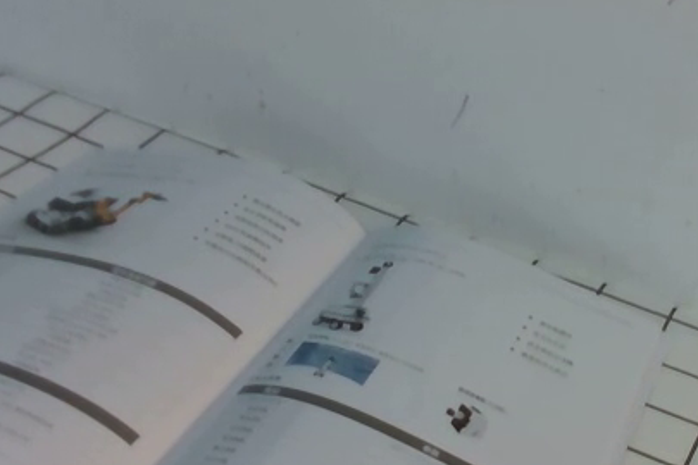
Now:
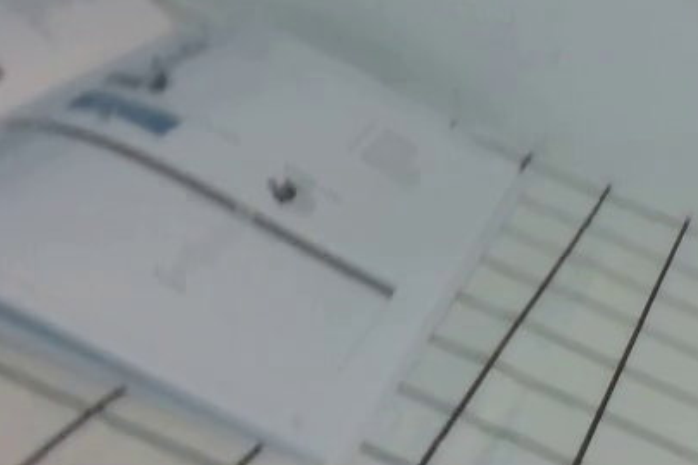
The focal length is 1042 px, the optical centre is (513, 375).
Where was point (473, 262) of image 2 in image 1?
[620, 456]
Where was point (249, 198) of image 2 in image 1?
[432, 437]
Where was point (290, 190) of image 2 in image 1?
[465, 417]
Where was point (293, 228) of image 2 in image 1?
[469, 459]
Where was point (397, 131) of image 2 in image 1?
[552, 318]
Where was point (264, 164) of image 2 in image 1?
[444, 392]
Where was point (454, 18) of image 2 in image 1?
[597, 202]
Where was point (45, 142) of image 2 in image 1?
[276, 412]
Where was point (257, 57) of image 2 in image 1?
[432, 262]
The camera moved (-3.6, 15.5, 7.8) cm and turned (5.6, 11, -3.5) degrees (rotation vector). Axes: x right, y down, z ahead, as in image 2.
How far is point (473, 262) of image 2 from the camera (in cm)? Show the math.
Same point in image 1: (620, 456)
Lens distortion: small
Without the rotation = (620, 456) rotated by (-5.6, -11, 3.5) degrees = (411, 560)
Shift in y = 560 − 262 = 298 px
Pixels from centre = 560 − 375 = 185 px
Depth = (focal length × move down − pixels from centre × move ahead) ÷ shift = (1042 × 15.5 − 185 × 7.8) ÷ 298 = (16151 − 1443) ÷ 298 = 14708 ÷ 298 = 49.4 cm
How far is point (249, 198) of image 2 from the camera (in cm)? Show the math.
Same point in image 1: (432, 437)
Lens distortion: small
Without the rotation = (432, 437) rotated by (-5.6, -11, 3.5) degrees = (216, 533)
Shift in y = 533 − 198 = 335 px
Pixels from centre = 533 − 375 = 158 px
Depth = (focal length × move down − pixels from centre × move ahead) ÷ shift = (1042 × 15.5 − 158 × 7.8) ÷ 335 = (16151 − 1232.4) ÷ 335 = 14918.6 ÷ 335 = 44.5 cm
